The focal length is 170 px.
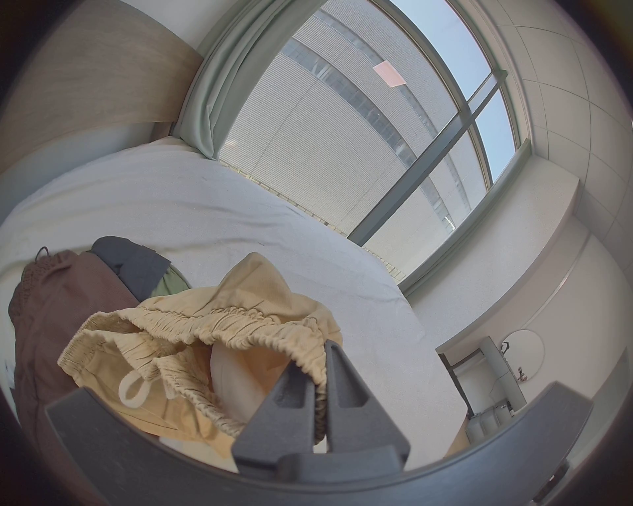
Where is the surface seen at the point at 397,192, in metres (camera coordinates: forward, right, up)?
(1.324, 0.693, 0.524)

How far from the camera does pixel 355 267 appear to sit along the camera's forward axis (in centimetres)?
103.7

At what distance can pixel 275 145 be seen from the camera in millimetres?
995

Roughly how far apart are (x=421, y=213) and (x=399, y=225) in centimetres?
27.3

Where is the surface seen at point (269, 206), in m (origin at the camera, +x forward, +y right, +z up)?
(0.856, -0.241, 0.248)

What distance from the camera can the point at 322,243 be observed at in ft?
3.125

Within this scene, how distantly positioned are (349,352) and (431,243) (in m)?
1.856

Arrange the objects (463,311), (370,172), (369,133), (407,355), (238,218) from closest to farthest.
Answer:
(238,218) < (407,355) < (369,133) < (370,172) < (463,311)

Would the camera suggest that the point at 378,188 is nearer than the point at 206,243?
No

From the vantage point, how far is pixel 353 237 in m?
1.566

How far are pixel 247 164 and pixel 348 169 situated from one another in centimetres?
73.3

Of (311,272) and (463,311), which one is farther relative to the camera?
(463,311)

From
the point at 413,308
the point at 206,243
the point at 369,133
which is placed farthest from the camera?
the point at 413,308

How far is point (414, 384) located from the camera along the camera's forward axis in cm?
50.3

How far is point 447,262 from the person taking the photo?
170.1 centimetres

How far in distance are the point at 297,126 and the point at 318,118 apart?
14.6 cm

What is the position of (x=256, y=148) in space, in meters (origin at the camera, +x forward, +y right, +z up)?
(0.977, -0.392, 0.694)

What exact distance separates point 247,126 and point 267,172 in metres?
0.337

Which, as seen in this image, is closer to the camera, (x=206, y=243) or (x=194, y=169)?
(x=206, y=243)

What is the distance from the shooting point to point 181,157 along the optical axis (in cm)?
58.5

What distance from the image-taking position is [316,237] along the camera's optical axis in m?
0.962

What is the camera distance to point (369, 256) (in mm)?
1479

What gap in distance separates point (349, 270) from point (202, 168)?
91.0 centimetres
